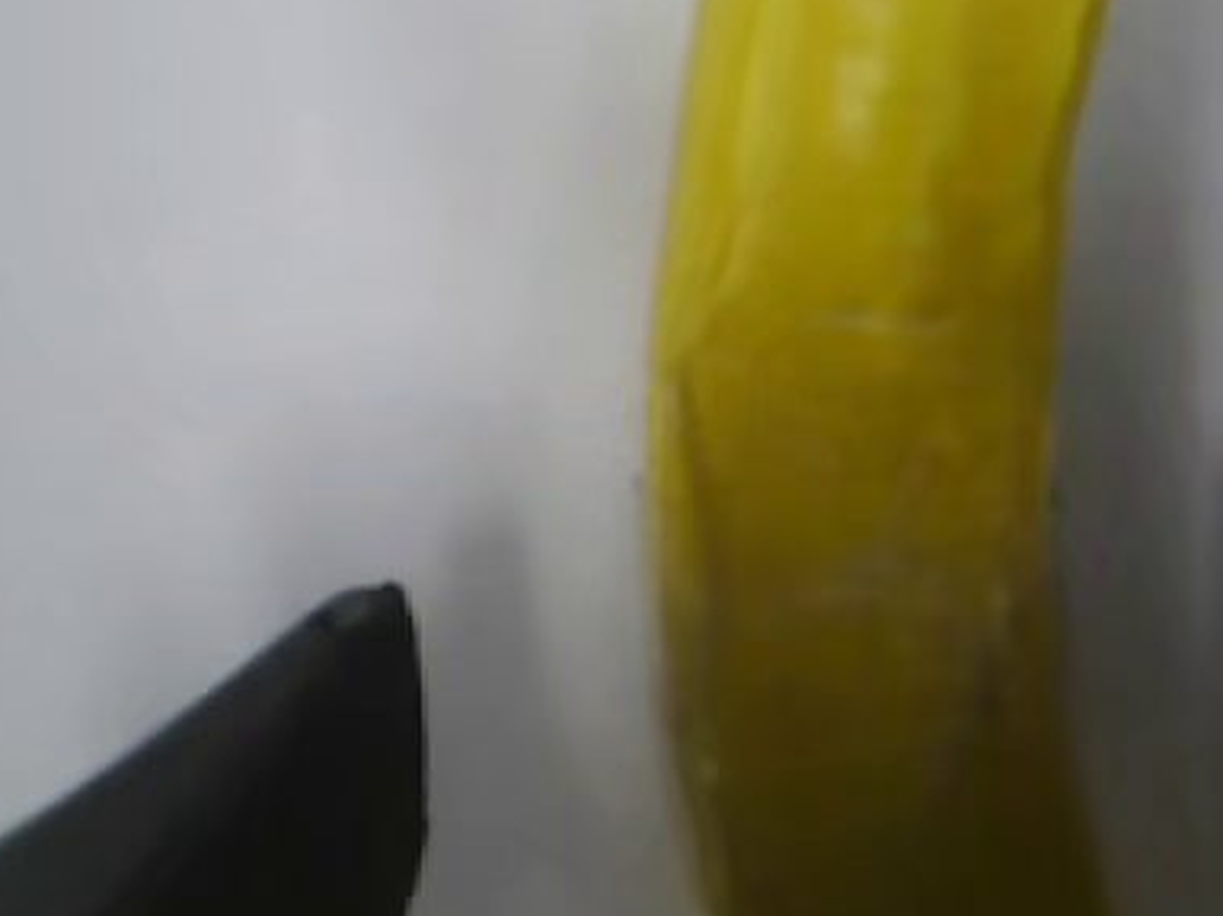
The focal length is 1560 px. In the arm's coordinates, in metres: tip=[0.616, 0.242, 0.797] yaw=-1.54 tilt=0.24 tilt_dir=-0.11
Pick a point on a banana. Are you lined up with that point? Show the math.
Banana: at (886, 371)
Where the gripper would land: (858, 707)
Error right in the image ≈ 0.002 m
Error up in the image ≈ 0.026 m
Image right, in the arm's axes = (cos(yaw), sin(yaw)) = (cos(-1.54), sin(-1.54)) = (0.031, -1.000)
Image up, in the arm's axes = (-sin(yaw), cos(yaw)) = (1.000, 0.031)
Move = error right × image right + error up × image up = 0.002 × (0.031, -1.000) + 0.026 × (1.000, 0.031) = (0.026, -0.001) m
Target = tip + move = (0.616, 0.242) + (0.026, -0.001) = (0.642, 0.241) m
Distance to move = √(0.026² + (-0.001)²) = 0.026 m
Lined up (within 0.02 m)? 0.026 ≥ 0.02, so no
